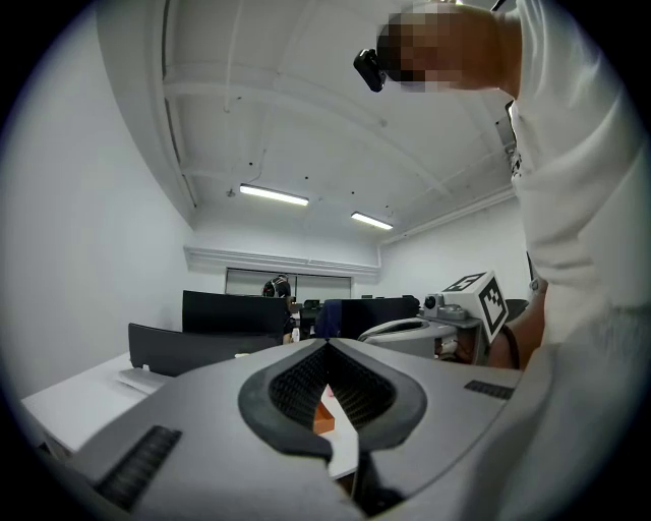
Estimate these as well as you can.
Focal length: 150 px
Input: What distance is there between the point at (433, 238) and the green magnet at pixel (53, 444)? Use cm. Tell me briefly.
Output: I don't see any green magnet in this image.
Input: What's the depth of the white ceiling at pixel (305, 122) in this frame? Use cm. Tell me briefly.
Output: It's roughly 176 cm from the lens.
